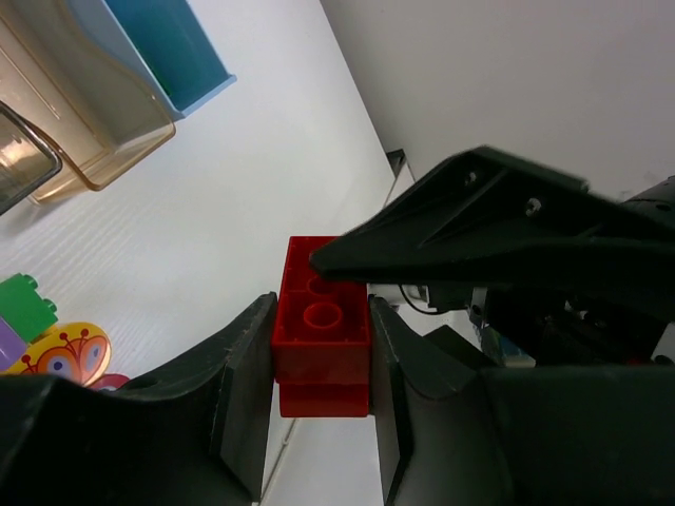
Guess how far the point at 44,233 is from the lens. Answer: 0.262 meters
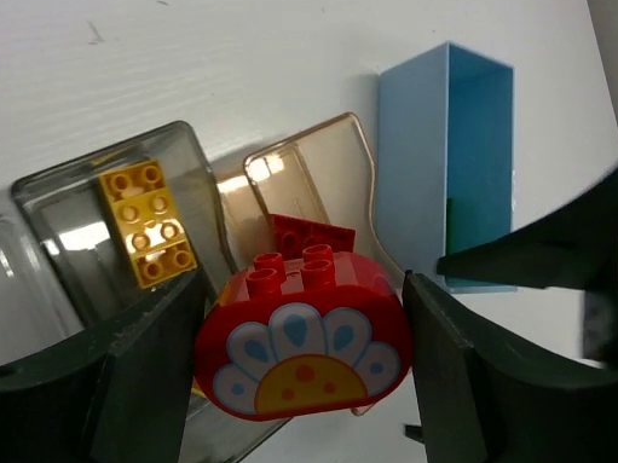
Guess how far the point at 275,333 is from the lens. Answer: 0.129 meters
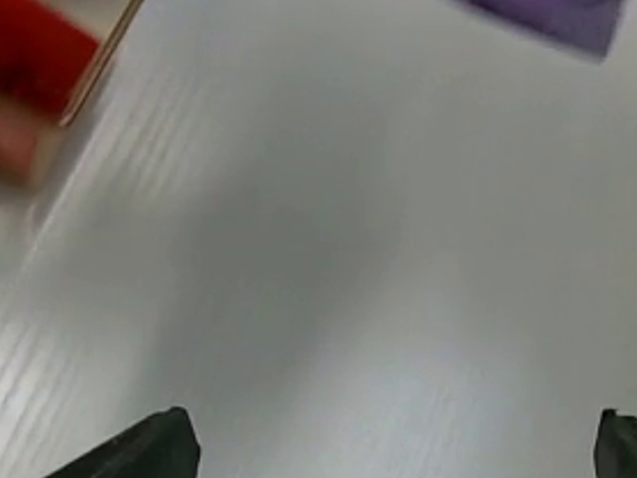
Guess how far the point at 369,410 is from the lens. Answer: 0.351 meters
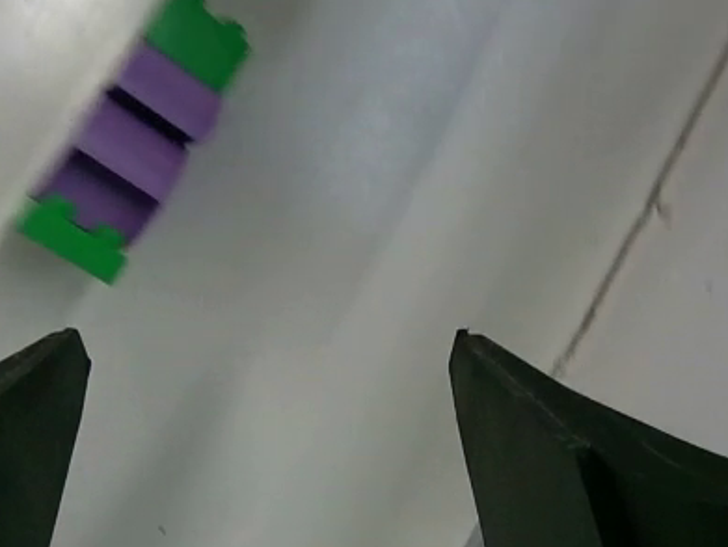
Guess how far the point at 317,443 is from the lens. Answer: 0.311 meters
